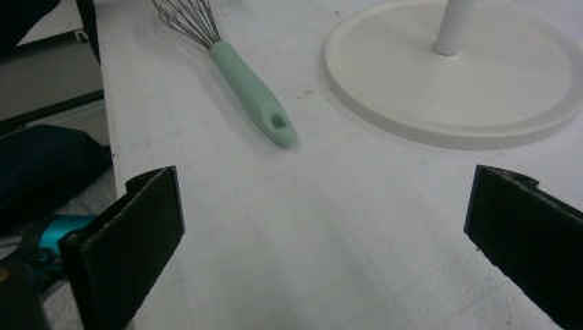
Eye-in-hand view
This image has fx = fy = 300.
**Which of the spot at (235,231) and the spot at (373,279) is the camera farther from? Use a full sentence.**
Checking the spot at (235,231) against the spot at (373,279), the farther from the camera turns out to be the spot at (235,231).

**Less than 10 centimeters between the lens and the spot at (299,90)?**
No

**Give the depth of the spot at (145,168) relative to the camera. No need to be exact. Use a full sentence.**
The image puts the spot at (145,168) at a depth of 21 centimeters.

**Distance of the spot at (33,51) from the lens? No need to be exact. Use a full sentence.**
The depth at the spot at (33,51) is 166 centimeters.

